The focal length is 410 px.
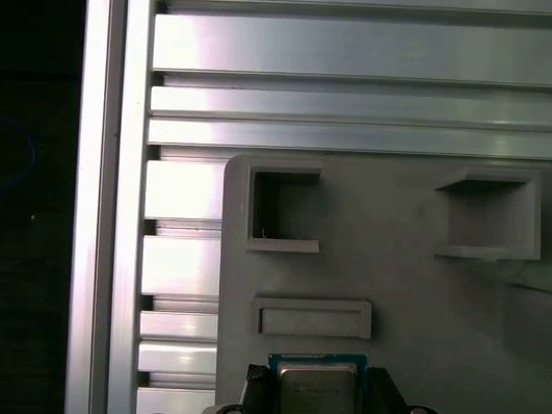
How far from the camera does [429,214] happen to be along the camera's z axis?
20.8cm

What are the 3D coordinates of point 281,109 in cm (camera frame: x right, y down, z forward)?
(0.3, -5.2, 22.2)

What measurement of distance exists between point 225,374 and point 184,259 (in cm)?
6.3

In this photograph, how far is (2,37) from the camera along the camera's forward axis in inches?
44.39

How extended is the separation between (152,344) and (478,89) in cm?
22.2

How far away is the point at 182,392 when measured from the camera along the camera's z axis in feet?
0.701

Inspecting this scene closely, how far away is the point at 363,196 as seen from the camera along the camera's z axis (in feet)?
0.689

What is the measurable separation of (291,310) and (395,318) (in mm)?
54

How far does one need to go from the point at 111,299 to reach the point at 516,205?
20.5 centimetres

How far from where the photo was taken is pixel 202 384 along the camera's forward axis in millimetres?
215

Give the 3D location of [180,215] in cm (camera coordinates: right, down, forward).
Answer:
(-5.1, 0.5, 22.0)

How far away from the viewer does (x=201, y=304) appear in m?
0.218

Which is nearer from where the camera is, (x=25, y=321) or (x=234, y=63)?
(x=234, y=63)

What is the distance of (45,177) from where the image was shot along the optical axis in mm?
1102

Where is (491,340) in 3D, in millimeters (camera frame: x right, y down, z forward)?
(110, 68, 202)

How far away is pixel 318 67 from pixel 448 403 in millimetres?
188

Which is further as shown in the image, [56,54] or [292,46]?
[56,54]

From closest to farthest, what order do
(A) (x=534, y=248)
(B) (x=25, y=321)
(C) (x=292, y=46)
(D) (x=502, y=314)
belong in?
(A) (x=534, y=248) < (D) (x=502, y=314) < (C) (x=292, y=46) < (B) (x=25, y=321)

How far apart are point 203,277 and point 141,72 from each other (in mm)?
115

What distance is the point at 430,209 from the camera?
0.208 metres

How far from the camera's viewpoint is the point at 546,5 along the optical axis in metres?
0.219

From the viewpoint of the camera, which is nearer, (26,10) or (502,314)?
(502,314)

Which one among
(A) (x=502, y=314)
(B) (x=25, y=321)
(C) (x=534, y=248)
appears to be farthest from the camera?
(B) (x=25, y=321)
